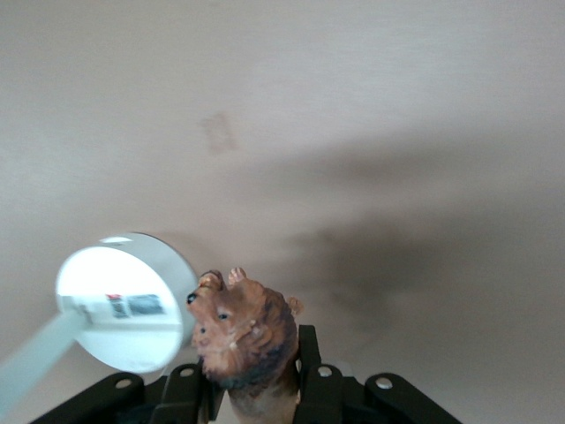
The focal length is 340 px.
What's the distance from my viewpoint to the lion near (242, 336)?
Looks like 11.0 cm.
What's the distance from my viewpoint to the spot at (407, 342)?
Looks like 26.7 cm.
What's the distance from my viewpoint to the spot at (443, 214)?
Looks like 23.4 cm.
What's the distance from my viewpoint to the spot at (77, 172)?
Looks like 29.5 cm.
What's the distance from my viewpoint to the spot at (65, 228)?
Looks like 31.6 cm.
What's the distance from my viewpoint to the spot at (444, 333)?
Looks like 25.8 cm.
